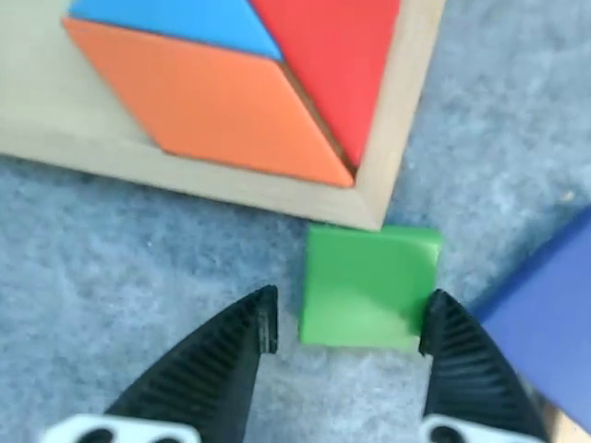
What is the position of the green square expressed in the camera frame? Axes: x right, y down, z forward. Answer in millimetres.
(17, 16, 110)
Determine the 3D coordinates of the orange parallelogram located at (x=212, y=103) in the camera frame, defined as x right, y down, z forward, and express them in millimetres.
(-21, -27, 96)
